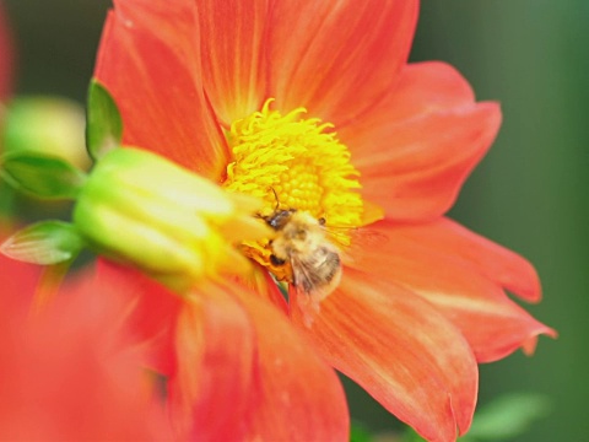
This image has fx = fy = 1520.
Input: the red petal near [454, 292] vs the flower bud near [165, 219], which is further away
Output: The red petal
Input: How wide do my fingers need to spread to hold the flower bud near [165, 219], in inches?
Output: Approximately 0.5 inches
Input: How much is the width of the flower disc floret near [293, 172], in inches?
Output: Approximately 0.8 inches
